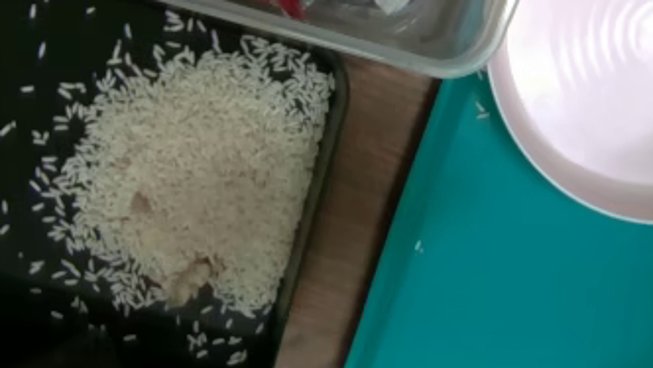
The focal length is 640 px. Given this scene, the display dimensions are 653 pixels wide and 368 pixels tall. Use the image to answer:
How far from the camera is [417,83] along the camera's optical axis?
1.025ft

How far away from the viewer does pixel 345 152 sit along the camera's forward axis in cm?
32.2

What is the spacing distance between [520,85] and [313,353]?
0.570ft

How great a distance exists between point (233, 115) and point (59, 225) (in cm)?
10.2

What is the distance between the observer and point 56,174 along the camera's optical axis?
0.335 metres

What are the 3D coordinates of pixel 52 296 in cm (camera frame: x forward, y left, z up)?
(34.9, 13.5, -5.5)

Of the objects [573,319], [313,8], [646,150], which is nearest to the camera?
[313,8]

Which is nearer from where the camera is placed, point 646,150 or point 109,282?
point 646,150

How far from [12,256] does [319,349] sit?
15.9 centimetres

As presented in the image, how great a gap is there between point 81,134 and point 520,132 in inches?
8.33

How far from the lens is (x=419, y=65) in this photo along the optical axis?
22.4 centimetres

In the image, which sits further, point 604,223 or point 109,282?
point 109,282

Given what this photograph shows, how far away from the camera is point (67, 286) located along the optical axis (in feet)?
1.140

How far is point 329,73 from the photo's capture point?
1.022ft

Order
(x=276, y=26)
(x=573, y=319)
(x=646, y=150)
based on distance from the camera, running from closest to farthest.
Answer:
(x=276, y=26), (x=646, y=150), (x=573, y=319)

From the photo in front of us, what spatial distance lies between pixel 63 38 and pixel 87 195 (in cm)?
7.6

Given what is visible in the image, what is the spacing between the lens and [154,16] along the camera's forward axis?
1.032ft

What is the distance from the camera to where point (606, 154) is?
1.005 feet

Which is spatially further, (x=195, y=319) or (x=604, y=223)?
(x=195, y=319)

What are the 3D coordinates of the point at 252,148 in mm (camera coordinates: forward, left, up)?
(322, 35, 18)

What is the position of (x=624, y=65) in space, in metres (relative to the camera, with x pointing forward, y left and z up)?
(0.297, -0.148, 0.059)

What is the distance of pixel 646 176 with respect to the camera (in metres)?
0.307

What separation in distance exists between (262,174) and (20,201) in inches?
4.67
